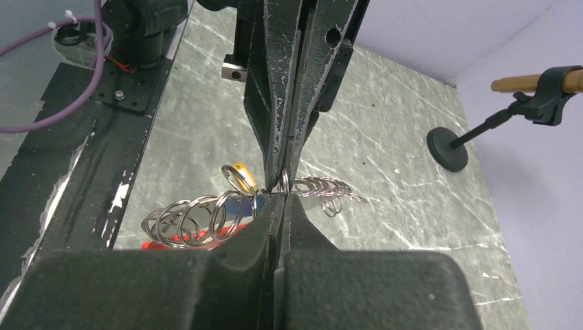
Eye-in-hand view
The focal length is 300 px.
**Question:** Give an estimate of the distance between the surface at (393, 153) and the surface at (307, 207). Round it.
**Answer:** 24 cm

**Question:** Please report the distance between the lens and the surface at (393, 153). Round it.
**Answer:** 60 cm

**Question:** What distance is the surface at (307, 207) from the camera at? Round it.
**Answer:** 46 cm

**Question:** Where along the depth axis is the surface at (101, 81), counting from the camera? Round it.
**Answer:** 40 cm

**Question:** How far into the scene is the surface at (271, 130), counting from the camera? Round it.
**Answer:** 15 cm

**Question:** Camera-to-surface at (188, 120) range? Round it.
**Answer:** 44 cm

**Question:** Can you tell how far the surface at (529, 260) is from the camera? Round it.
**Answer:** 58 cm

**Question:** What depth does the camera see the surface at (42, 208) at? Round it.
**Answer:** 32 cm

